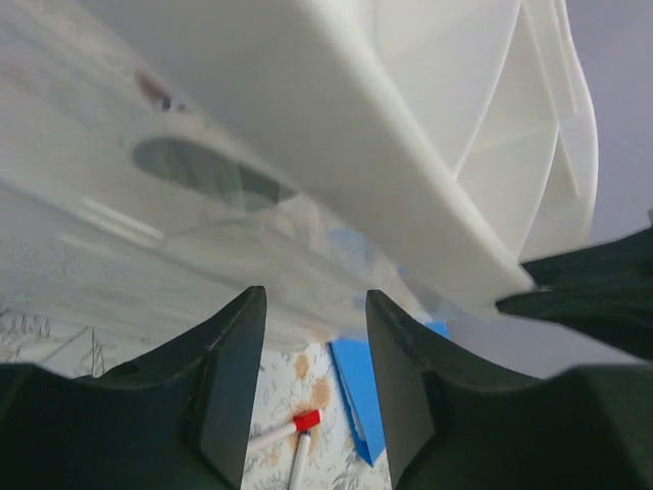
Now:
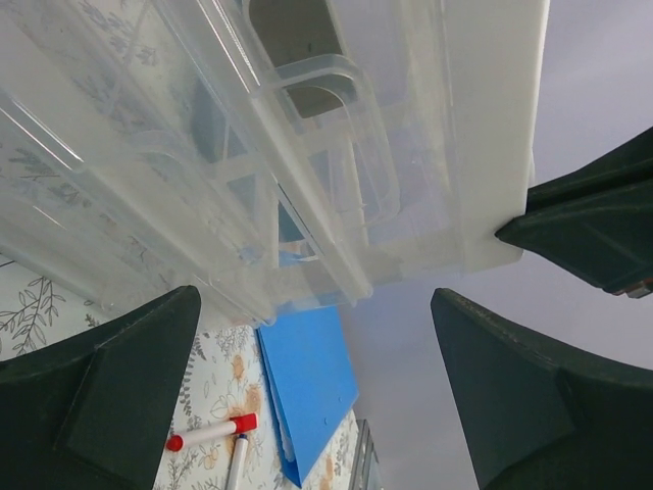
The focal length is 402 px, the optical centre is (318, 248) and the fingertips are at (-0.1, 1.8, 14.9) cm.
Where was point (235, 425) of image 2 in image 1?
[295, 426]
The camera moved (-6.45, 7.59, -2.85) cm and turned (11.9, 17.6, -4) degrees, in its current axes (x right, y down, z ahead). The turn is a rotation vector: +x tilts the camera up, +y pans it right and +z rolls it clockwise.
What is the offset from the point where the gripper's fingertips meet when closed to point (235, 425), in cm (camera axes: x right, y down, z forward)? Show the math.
Match in image 1: (295, 426)
Lens distortion: small
Without the rotation = (295, 426) rotated by (-11.9, -17.6, 4) degrees = (133, 551)
Parallax in y = 551 - 425 = 126 px
Pixels from centre = 551 - 248 = 303 px
Depth = (focal length * move down - pixels from centre * move ahead) / parallax = (402 * 7.59 - 303 * (-2.85)) / 126 = (3051.18 - (-863.55)) / 126 = 3914.73 / 126 = 31.1 cm
Right of the camera = (x - centre x) * depth / focal length = (235 - 318) * 31.1 / 402 = -6.4 cm
Down from the camera = (y - centre y) * depth / focal length = (425 - 248) * 31.1 / 402 = 13.7 cm
Offset = (right, down, depth) - fingertips = (-6.4, 13.7, 31.1) - (-0.1, 1.8, 14.9) = (-6.3, 11.9, 16.2) cm
Between the fingers? no
